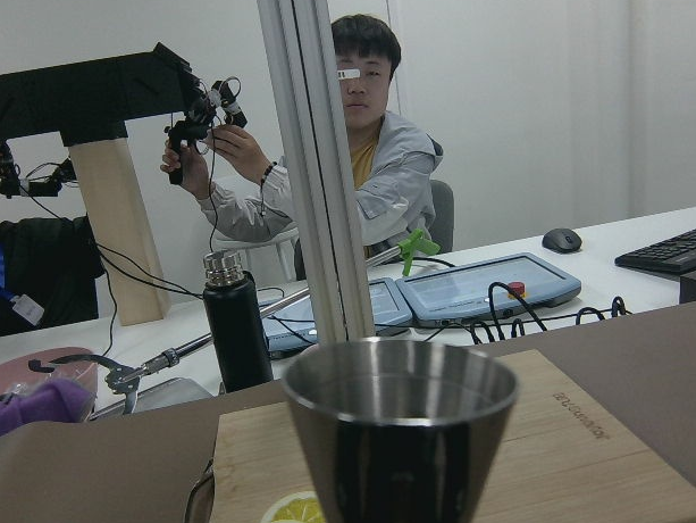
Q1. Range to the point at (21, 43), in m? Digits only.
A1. 2.09

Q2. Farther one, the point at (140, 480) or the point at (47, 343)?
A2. point at (47, 343)

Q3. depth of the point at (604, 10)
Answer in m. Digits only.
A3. 2.19

